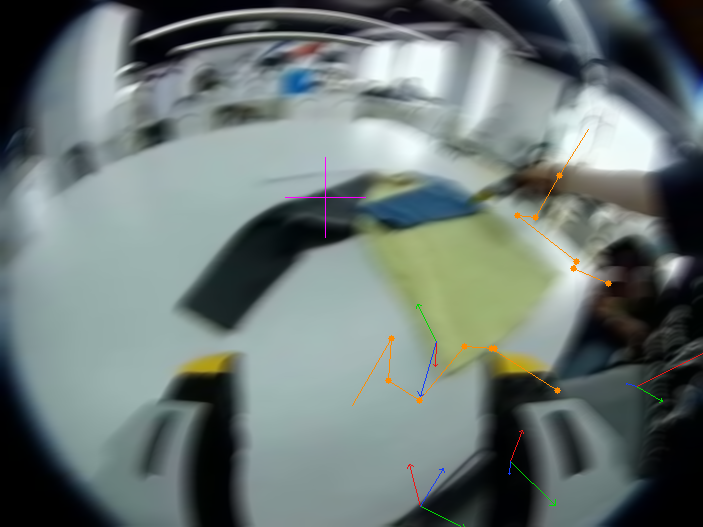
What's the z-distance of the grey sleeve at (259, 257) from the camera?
0.29 metres.
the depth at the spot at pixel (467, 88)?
2.99 metres.
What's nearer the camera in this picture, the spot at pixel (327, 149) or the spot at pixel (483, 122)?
The spot at pixel (327, 149).
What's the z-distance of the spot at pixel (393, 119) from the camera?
2.79 metres.
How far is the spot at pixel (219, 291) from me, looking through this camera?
0.24 metres.
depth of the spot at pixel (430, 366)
0.22 metres.
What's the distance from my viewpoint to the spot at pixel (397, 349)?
0.23 metres.
